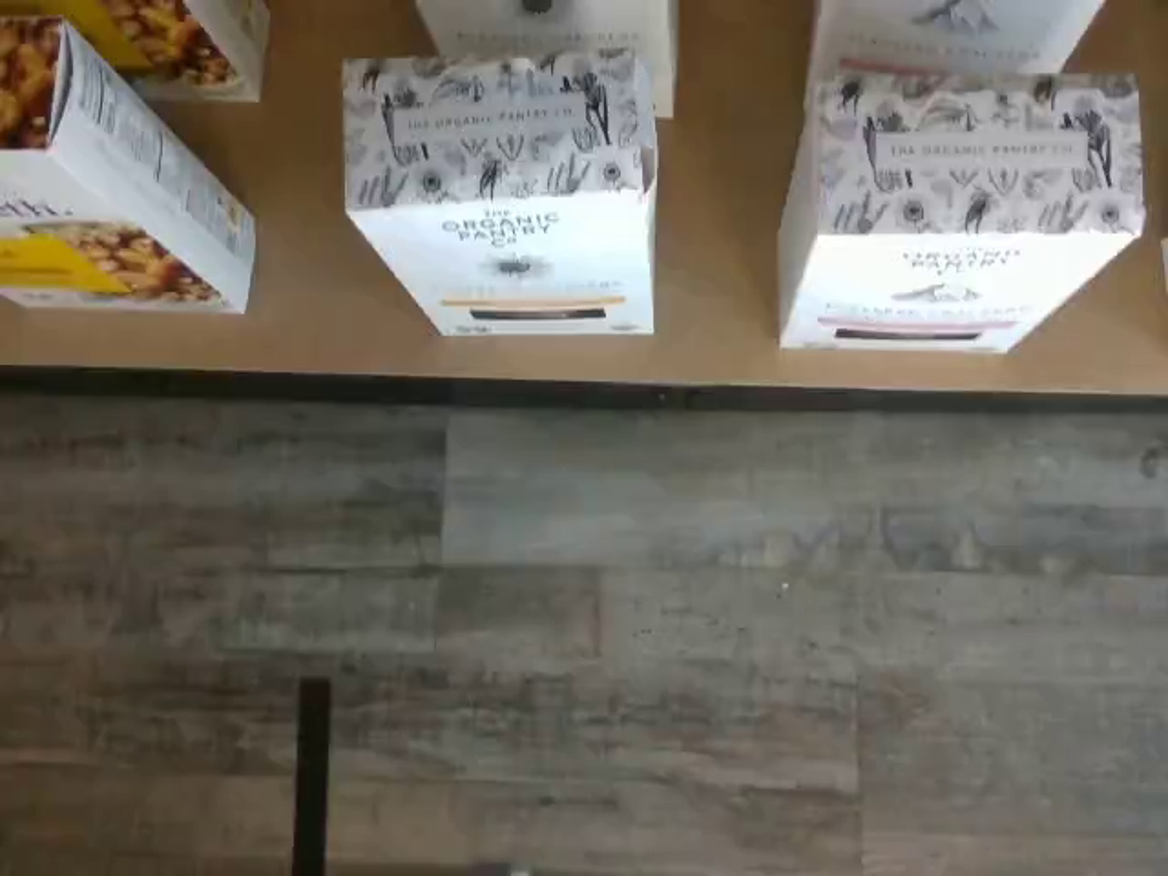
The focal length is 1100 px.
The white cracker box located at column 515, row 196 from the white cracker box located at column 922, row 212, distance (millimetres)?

My estimate is 156 millimetres.

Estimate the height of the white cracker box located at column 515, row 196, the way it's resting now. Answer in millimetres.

Its top is 191 millimetres up.

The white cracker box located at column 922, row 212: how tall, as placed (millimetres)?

It stands 187 millimetres high.

